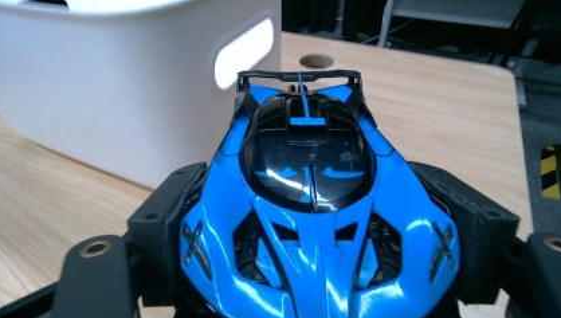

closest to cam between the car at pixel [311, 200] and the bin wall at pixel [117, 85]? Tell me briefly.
The car, I think.
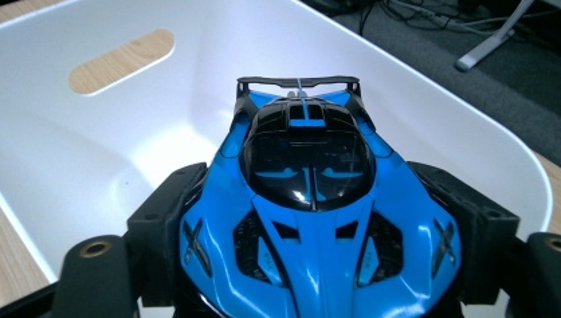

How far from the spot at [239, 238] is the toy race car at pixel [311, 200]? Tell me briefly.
Approximately 19 mm.
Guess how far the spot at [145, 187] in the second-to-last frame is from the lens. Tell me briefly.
Around 247 mm.
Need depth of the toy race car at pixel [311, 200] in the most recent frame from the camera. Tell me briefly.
Somewhere near 70 mm.
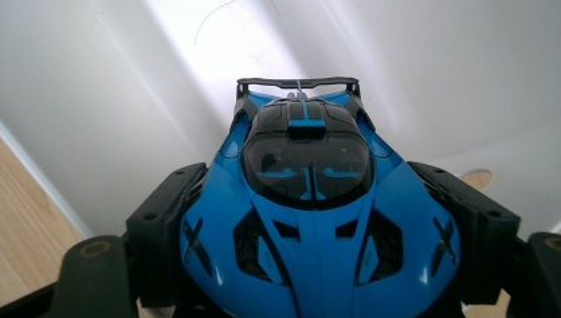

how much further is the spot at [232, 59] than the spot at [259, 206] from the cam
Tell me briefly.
154 mm, approximately.
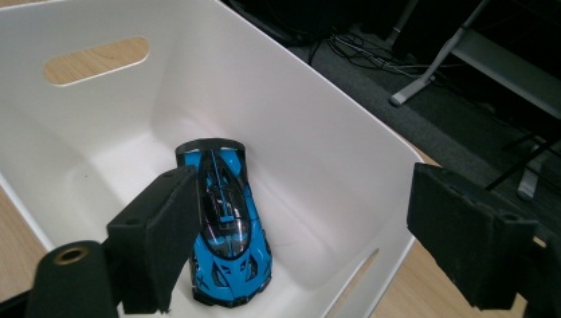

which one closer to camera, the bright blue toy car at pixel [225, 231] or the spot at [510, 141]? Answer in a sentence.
The closer one is the bright blue toy car at pixel [225, 231].
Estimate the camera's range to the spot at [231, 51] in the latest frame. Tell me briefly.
The depth is 267 mm.
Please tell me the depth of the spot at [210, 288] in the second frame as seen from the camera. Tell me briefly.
I'd say 58 mm.
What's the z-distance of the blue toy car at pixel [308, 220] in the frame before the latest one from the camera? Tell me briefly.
Maybe 66 mm.
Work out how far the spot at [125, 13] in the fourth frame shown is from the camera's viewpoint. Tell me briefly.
232 mm from the camera.
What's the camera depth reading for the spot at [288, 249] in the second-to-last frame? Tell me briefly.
Approximately 62 mm.
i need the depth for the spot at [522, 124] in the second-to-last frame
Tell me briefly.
Its depth is about 265 mm.
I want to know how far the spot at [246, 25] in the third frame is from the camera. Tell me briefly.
224 mm from the camera.
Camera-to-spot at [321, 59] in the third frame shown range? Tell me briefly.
About 233 mm.
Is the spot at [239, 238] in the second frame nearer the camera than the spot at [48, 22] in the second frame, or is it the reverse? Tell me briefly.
The spot at [239, 238] in the second frame, I think.
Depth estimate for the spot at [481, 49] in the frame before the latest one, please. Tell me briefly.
Looks like 259 mm.
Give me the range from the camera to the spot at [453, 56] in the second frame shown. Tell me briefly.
1408 mm, roughly.
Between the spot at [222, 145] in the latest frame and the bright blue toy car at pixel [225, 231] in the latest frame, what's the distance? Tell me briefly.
They're about 88 mm apart.
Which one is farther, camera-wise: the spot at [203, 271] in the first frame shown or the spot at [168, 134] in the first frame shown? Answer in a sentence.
The farther one is the spot at [168, 134] in the first frame shown.
